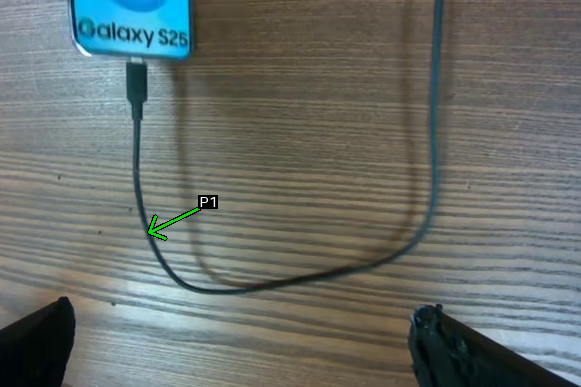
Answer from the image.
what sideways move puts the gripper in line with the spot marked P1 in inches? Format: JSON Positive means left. {"left_in": 2.8}
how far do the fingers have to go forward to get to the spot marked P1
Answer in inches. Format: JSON {"estimate_in": 6.0}
